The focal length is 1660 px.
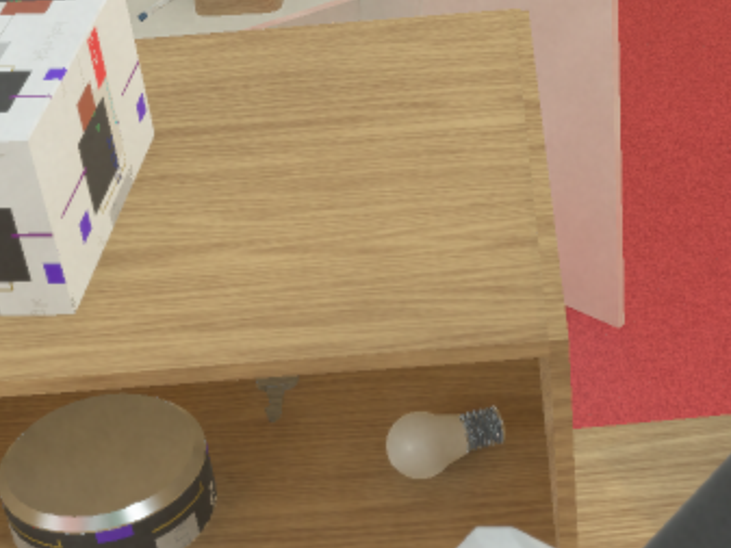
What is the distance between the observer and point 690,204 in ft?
9.159

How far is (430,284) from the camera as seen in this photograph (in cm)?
57.6

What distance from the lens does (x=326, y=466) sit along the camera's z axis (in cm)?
70.9

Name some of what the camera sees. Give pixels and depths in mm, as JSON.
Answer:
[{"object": "can", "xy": [107, 486], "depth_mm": 660}, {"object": "bulb", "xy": [441, 438], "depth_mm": 681}]

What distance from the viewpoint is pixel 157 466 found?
2.187ft

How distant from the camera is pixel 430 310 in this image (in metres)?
0.563

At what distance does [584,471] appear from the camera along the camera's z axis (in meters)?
0.898

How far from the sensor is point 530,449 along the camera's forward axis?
2.307ft
